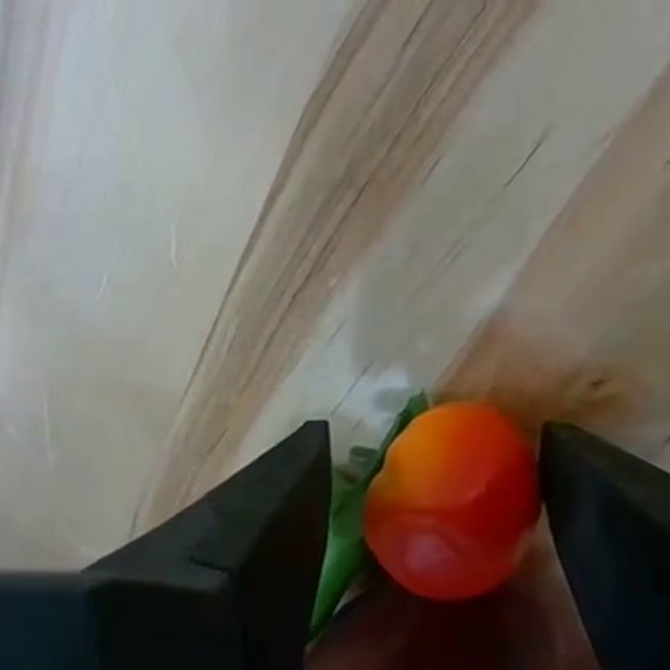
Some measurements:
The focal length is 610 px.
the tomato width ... 2.7 centimetres
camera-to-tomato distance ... 9.7 centimetres
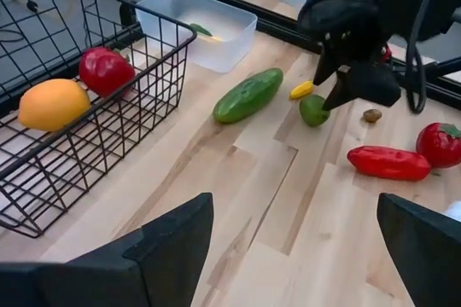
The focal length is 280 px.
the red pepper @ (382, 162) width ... 4.2 centimetres
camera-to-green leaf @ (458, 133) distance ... 40.3 centimetres
